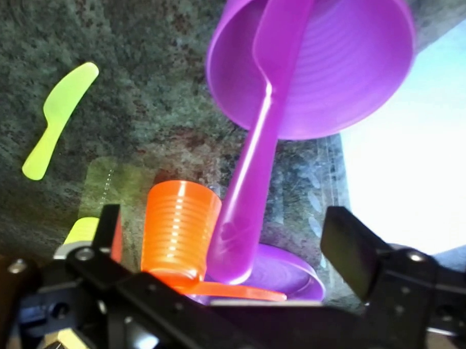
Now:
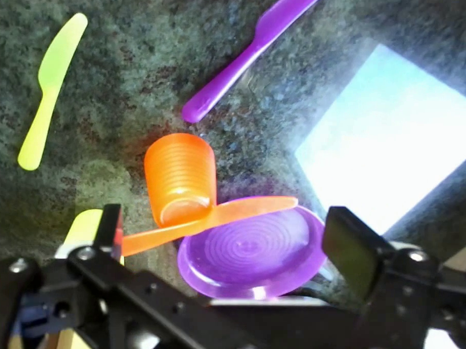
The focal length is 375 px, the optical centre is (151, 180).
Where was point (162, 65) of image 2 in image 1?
[178, 124]
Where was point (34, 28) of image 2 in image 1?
[39, 66]
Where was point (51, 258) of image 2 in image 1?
[53, 240]
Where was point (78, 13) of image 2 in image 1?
[89, 62]
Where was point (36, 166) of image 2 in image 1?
[39, 178]
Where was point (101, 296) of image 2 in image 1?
on the gripper
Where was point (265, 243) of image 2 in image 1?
[260, 276]
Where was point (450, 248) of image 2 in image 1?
hidden
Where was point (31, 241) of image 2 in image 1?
[35, 225]
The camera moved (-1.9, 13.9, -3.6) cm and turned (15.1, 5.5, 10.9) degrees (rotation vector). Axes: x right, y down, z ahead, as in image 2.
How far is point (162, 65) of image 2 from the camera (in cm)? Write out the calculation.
Match in image 1: (178, 124)
Lens distortion: small
With the camera's turn undone = (178, 124) rotated by (-15.1, -5.5, -10.9) degrees = (140, 222)
Disparity in y = 222 - 65 = 157 px
Pixels from centre = 222 - 180 = 42 px
Depth = (focal length × move down - pixels from centre × move ahead) / disparity = (375 × 13.9 - 42 × (-3.6)) / 157 = (5212.5 - (-151.2)) / 157 = 5363.7 / 157 = 34.2 cm
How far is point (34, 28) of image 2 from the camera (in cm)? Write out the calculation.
Match in image 1: (39, 66)
Lens distortion: small
With the camera's turn undone = (39, 66) rotated by (-15.1, -5.5, -10.9) degrees = (-7, 192)
Disparity in y = 192 - 28 = 164 px
Pixels from centre = 192 - 180 = 12 px
Depth = (focal length × move down - pixels from centre × move ahead) / disparity = (375 × 13.9 - 12 × (-3.6)) / 164 = (5212.5 - (-43.2)) / 164 = 5255.7 / 164 = 32.0 cm
